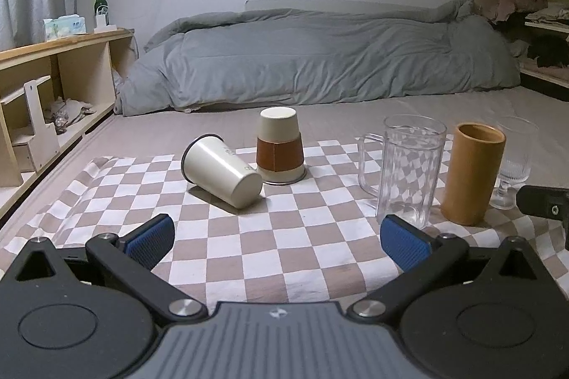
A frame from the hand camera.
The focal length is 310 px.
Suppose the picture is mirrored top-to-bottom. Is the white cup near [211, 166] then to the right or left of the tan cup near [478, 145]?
left
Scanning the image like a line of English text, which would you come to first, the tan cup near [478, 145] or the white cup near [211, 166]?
the white cup
